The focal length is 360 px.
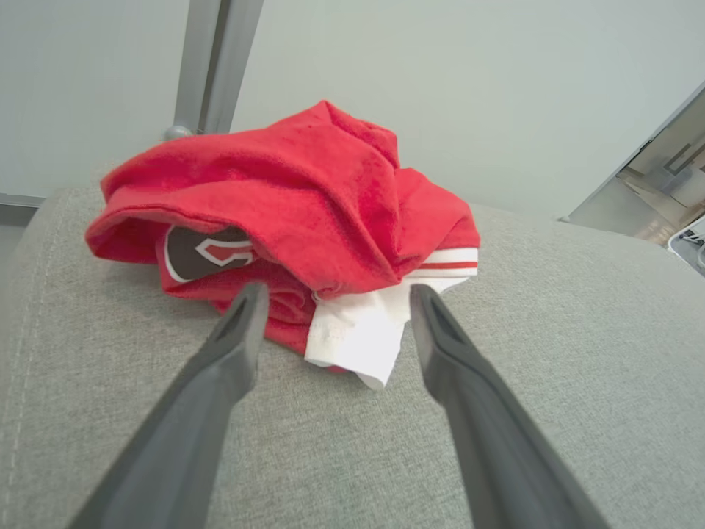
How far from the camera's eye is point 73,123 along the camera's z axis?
0.459 metres

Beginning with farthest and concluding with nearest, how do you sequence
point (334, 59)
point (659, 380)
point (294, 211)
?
point (334, 59) → point (659, 380) → point (294, 211)

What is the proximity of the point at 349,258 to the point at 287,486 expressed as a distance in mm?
91

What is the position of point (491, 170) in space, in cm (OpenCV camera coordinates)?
(28.2, -19.2, 76.3)

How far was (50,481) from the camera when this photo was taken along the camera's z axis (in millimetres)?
102

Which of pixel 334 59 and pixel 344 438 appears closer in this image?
pixel 344 438

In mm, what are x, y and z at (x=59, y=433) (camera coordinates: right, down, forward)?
(-104, 60, 113)

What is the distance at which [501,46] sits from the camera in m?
0.582

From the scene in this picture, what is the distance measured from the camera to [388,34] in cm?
52.4

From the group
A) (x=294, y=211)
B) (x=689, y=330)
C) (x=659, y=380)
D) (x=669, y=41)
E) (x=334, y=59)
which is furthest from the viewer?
(x=669, y=41)

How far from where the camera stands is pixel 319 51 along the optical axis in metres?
0.510

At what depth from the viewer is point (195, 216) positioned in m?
0.124

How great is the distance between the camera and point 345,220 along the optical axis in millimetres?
141

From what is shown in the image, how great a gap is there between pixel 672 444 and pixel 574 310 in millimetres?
113

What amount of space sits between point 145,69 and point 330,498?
1.750ft

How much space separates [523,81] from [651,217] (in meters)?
2.428

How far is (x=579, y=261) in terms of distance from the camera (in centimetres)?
39.9

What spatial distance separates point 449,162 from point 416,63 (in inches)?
8.23

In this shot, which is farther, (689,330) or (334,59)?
(334,59)

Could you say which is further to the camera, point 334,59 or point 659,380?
point 334,59

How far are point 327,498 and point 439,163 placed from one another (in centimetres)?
67.6

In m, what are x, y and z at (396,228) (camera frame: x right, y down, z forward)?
(0.018, -0.015, 0.150)

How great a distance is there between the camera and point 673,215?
2.771 m
